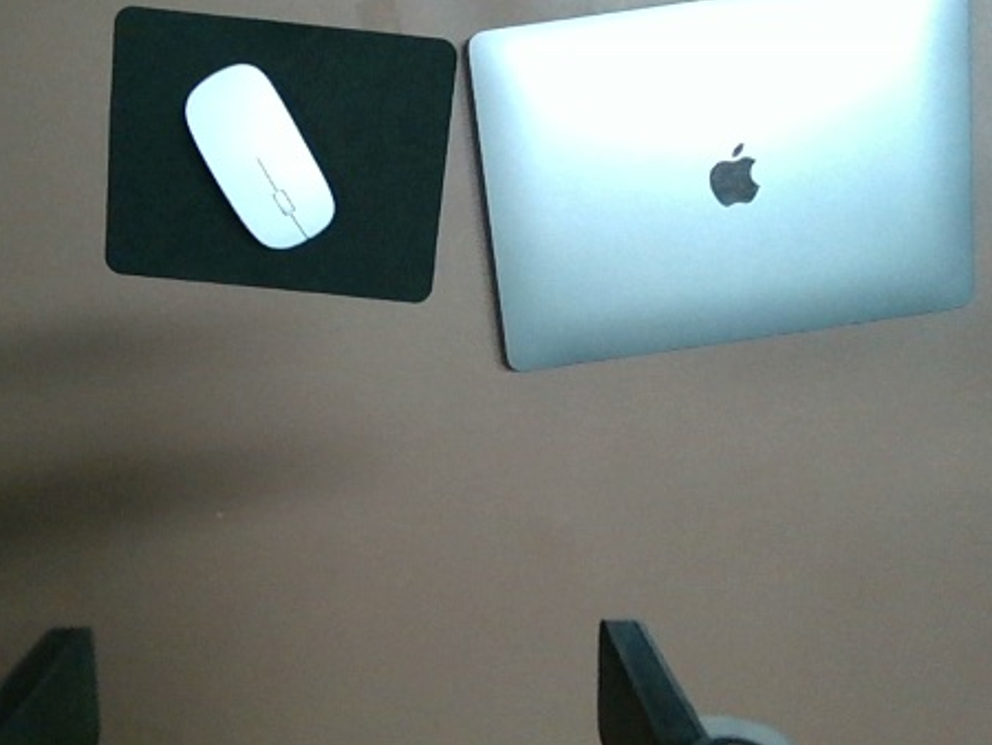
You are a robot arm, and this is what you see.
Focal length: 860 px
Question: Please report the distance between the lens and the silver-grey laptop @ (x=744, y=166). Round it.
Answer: Around 52cm.

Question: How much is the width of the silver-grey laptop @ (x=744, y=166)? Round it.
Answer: I'd say 21cm.

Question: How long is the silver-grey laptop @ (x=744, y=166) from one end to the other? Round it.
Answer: It's about 30cm long.

